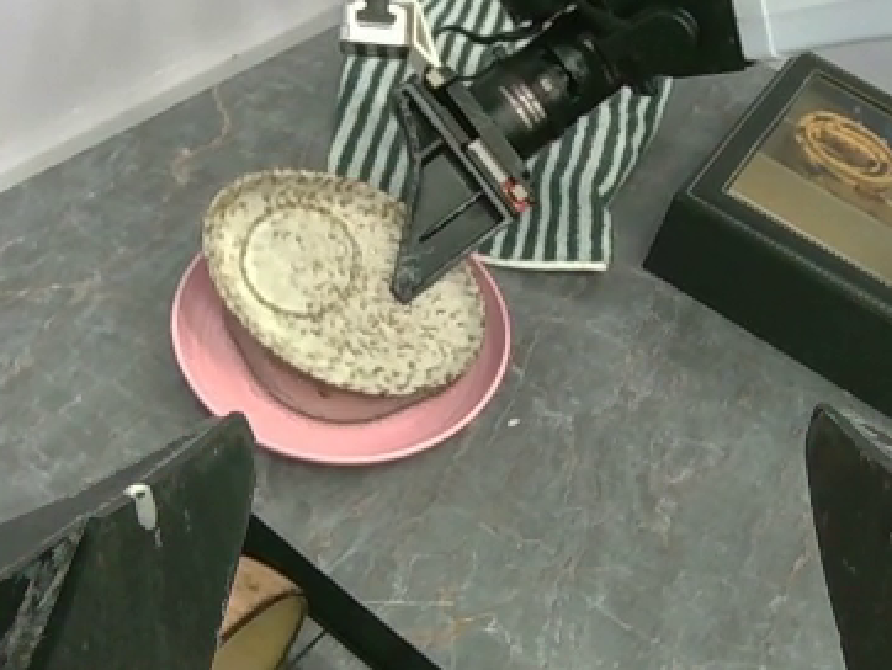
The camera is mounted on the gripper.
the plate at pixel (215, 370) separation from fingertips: 43.4 centimetres
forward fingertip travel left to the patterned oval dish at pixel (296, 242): 30.6 centimetres
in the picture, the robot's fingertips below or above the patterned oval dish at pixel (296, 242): Below
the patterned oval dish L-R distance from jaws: Left by 13.7 centimetres
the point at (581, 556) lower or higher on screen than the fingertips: Lower
